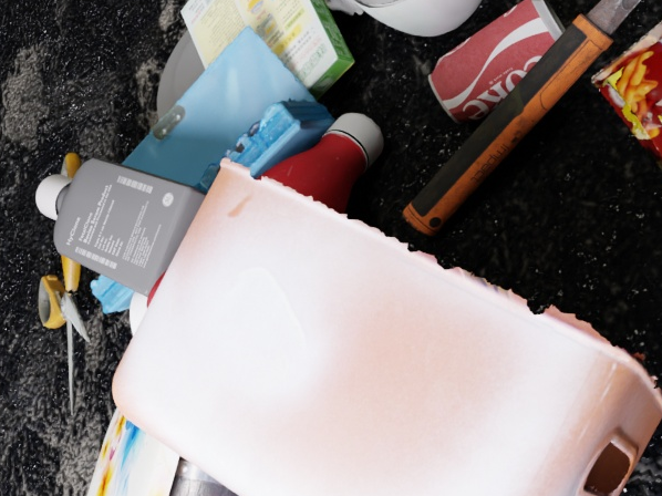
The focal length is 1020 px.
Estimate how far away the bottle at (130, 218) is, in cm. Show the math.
Edge pixels: (42, 179), (178, 246)
True size parallel to the image plane ≈ 11.5 cm
Apparent size = √((178 - 42)² + (246 - 179)²) = 152 px
Distance from the camera = focal length · true size / apparent size = 1020 · 11.5 / 152 = 77.2 cm
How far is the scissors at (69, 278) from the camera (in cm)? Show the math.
Edge pixels: (62, 159), (72, 413)
True size parallel to the image plane ≈ 22.0 cm
Apparent size = √((72 - 62)² + (413 - 159)²) = 254 px
Distance from the camera = focal length · true size / apparent size = 1020 · 22.0 / 254 = 88.3 cm
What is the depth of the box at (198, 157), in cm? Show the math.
Edge pixels: (299, 79), (91, 287)
True size parallel to the image plane ≈ 23.7 cm
Apparent size = √((299 - 91)² + (287 - 79)²) = 294 px
Distance from the camera = focal length · true size / apparent size = 1020 · 23.7 / 294 = 82.2 cm
